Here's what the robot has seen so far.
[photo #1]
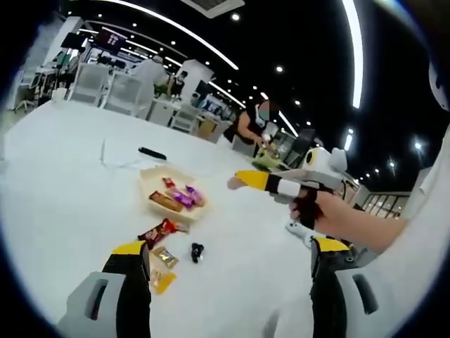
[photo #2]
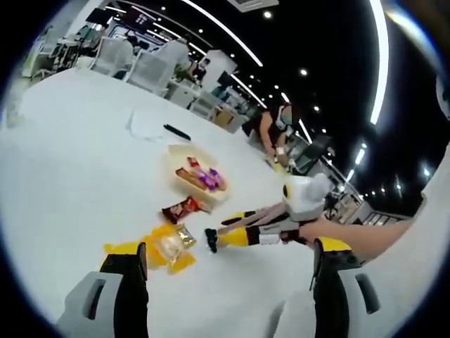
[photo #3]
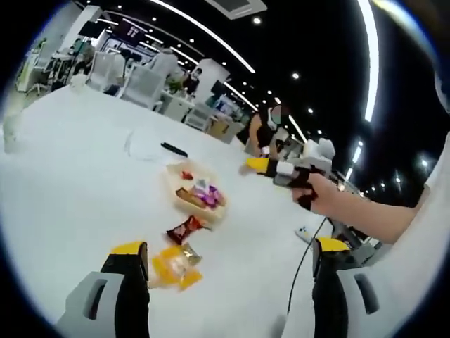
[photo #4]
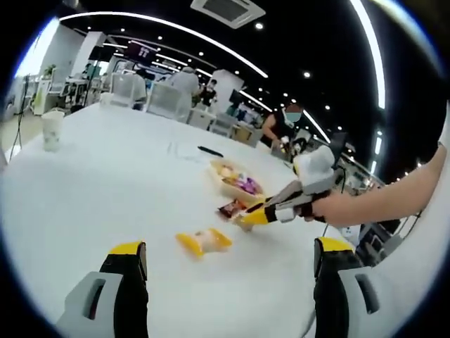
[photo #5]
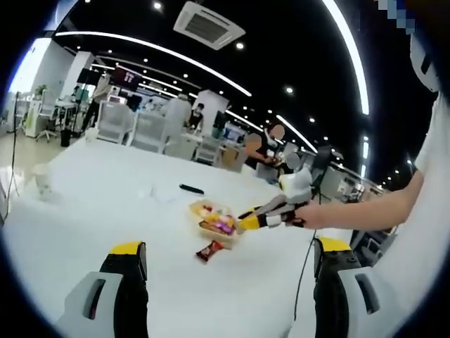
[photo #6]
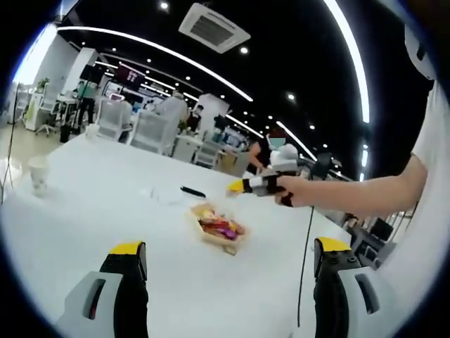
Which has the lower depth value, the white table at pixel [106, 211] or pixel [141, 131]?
The white table at pixel [106, 211]
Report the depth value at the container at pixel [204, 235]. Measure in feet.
1.2 feet
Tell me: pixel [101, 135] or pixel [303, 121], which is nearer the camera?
Pixel [101, 135]
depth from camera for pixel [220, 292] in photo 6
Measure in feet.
0.8 feet
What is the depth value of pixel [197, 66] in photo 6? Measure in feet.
10.1 feet
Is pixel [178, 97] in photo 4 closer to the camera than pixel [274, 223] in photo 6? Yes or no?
No
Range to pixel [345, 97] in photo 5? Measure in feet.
7.4 feet
